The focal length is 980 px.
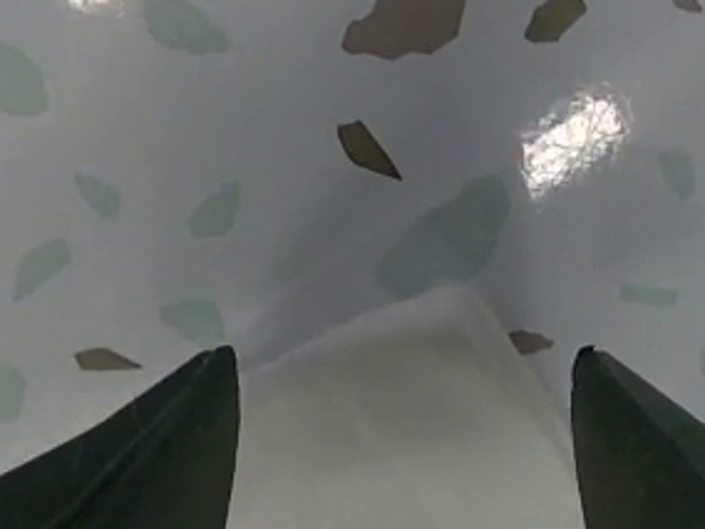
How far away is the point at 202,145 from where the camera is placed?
15.6cm

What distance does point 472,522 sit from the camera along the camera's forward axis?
0.600ft

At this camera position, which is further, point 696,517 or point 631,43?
point 631,43

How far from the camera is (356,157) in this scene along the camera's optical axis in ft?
0.515

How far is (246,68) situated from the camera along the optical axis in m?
0.152

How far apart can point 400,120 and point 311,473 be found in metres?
0.066

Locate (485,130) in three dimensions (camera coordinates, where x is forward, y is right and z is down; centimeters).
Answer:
(15.6, 2.1, -2.2)

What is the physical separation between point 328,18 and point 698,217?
0.230 ft

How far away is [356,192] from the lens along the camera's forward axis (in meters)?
0.159

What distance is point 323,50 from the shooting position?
151mm

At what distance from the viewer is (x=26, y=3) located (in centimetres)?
14.7

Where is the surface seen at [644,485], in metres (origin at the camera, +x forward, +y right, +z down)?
(0.102, 0.031, 0.023)

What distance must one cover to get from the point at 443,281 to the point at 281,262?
27 mm

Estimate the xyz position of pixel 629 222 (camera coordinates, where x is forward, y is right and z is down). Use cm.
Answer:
(16.2, 4.7, -0.7)

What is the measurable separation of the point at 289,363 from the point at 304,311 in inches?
0.40

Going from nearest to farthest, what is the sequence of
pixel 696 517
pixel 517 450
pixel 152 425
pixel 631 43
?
pixel 696 517 → pixel 152 425 → pixel 631 43 → pixel 517 450

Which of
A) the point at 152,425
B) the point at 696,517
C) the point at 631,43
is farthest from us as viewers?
the point at 631,43

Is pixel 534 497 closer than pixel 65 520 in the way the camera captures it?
No

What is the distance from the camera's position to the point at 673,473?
0.305 ft

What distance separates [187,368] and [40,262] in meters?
0.041

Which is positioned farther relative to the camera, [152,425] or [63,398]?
[63,398]

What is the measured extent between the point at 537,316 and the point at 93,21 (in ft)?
0.284

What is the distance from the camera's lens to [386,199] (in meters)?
0.160
